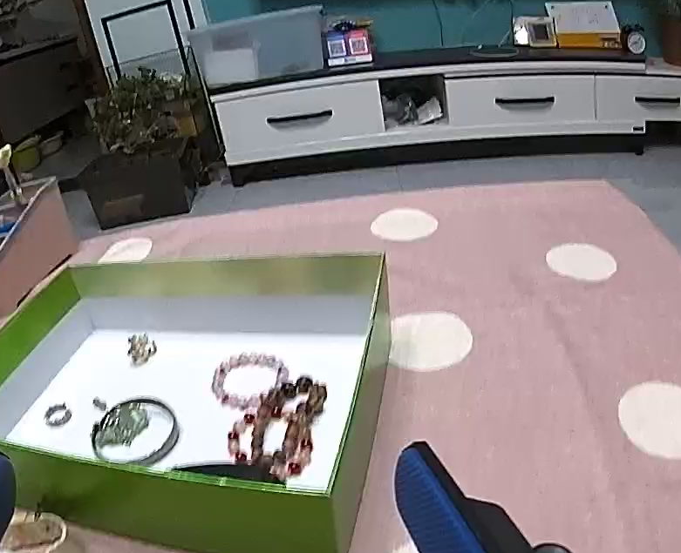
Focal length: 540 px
how much farther point (639, 290) is than the box at (180, 509): 7.7 inches.
3D distance between the box at (180, 509) and point (453, 415): 7.2 inches.
which farther point (629, 239) or point (372, 219): Point (372, 219).
point (453, 415) depth value: 13.2 inches.
point (55, 30) distance from lens: 135.2 inches.
